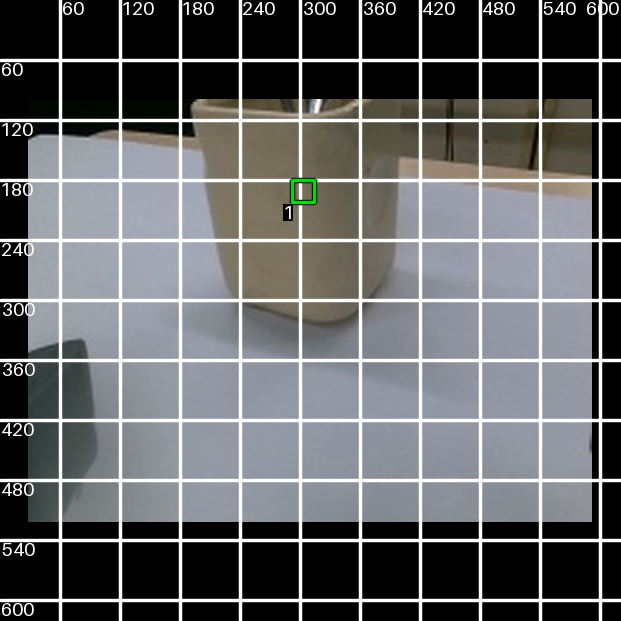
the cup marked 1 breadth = 94 mm
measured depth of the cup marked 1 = 224 mm
